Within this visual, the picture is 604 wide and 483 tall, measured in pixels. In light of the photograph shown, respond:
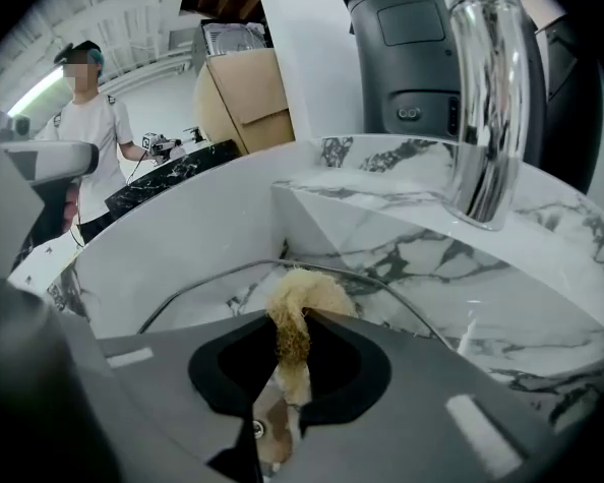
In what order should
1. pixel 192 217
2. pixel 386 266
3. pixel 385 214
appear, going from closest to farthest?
1. pixel 385 214
2. pixel 386 266
3. pixel 192 217

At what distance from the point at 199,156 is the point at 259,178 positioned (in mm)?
460

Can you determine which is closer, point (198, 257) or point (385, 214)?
point (385, 214)

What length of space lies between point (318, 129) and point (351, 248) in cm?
54.2

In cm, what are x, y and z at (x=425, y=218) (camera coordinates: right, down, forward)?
(7.8, -1.4, 8.2)

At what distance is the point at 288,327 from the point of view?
9.3 centimetres

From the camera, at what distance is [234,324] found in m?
0.074

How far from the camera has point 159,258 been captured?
0.124m

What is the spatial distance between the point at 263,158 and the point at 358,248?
0.144m

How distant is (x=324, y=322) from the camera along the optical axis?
8.3cm

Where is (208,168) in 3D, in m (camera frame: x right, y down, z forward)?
(-0.338, -0.266, 0.471)

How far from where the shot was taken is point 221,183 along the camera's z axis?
143mm

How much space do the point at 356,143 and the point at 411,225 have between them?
122 millimetres

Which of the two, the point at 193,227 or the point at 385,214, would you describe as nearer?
the point at 385,214

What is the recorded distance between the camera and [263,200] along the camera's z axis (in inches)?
7.34

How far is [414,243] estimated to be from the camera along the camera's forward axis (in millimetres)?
86

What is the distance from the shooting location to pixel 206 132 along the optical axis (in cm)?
61.2

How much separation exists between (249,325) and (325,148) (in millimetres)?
210

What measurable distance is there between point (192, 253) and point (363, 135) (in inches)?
9.15

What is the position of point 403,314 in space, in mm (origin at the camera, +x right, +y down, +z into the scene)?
(97, 71, 126)

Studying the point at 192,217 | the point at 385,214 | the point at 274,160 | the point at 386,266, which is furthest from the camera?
the point at 274,160

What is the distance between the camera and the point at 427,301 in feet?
0.320

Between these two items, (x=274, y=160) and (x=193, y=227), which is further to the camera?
(x=274, y=160)
